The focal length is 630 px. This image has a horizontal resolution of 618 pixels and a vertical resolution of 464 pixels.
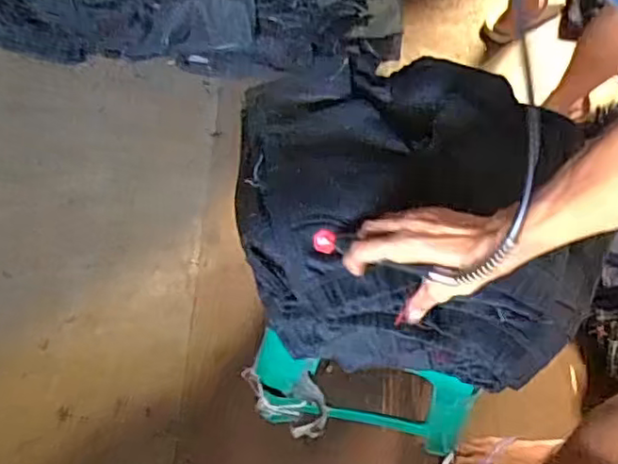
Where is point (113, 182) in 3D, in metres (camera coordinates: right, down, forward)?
(-0.430, -0.109, 1.404)

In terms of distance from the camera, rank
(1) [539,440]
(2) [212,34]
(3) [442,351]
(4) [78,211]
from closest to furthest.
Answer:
(3) [442,351], (1) [539,440], (2) [212,34], (4) [78,211]

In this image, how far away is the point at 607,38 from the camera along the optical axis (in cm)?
124.2

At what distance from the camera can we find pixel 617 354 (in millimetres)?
1115

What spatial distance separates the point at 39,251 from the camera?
52.85 inches

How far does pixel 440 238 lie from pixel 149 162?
984mm

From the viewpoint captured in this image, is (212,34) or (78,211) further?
(78,211)

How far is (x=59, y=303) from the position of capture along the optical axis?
1.292 meters

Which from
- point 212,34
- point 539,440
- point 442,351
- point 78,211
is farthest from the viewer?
point 78,211

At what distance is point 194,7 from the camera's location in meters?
1.176

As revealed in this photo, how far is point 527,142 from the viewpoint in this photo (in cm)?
74.2

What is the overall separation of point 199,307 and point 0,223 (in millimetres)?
476

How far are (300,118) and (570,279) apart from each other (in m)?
0.385

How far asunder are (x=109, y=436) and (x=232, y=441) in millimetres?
226

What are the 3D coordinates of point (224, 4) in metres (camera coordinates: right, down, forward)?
(-0.156, -0.423, 1.177)

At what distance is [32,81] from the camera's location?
58.91 inches

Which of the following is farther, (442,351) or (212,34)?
(212,34)

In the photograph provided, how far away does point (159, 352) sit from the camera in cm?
123.9

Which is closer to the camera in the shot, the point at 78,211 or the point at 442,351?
the point at 442,351

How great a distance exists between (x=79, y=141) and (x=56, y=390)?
0.571 meters

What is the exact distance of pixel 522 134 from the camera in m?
0.759

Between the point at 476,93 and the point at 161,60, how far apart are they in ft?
3.070

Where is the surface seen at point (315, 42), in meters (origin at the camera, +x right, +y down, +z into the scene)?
(0.013, -0.393, 1.308)
